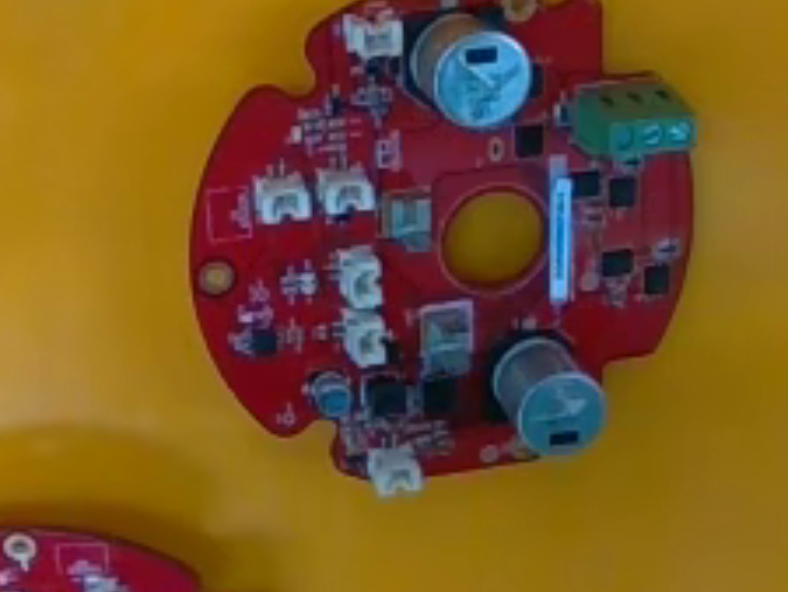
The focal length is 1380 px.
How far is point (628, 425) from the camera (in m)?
0.263
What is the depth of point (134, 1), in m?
0.241
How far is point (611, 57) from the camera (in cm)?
24.1
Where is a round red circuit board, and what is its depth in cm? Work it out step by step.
Position in the image: (285, 222)
Endpoints: (244, 400), (609, 77)
Apparent size = √((609 - 244)² + (400 - 77)²) = 487 px
True size ≈ 8.6 cm
Depth = focal length × true size / apparent size = 1380 × 8.6 / 487 = 24.4 cm
